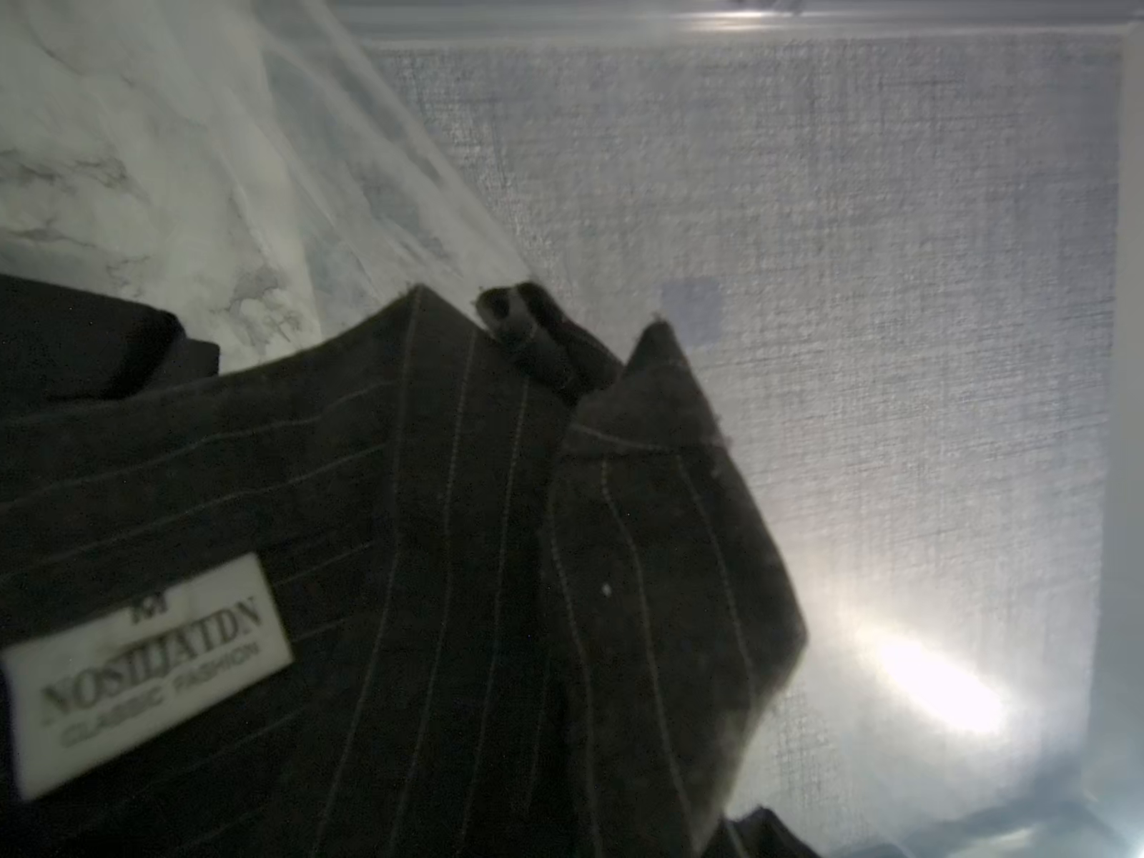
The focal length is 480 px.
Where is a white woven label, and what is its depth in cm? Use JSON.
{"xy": [144, 668], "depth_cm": 6.9}
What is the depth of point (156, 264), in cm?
20.9
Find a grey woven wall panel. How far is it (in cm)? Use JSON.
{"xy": [880, 296], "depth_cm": 55.5}
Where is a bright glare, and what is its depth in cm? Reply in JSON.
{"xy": [932, 682], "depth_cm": 65.3}
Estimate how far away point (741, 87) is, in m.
0.497
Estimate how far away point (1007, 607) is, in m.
0.658
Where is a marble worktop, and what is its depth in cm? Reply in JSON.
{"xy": [64, 147], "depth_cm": 17.2}
